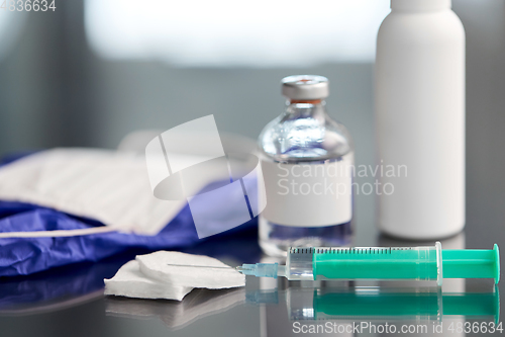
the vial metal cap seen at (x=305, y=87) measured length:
2 centimetres
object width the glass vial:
4 centimetres
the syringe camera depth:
34 centimetres
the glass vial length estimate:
7 centimetres
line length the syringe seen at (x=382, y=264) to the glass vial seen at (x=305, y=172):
5 centimetres
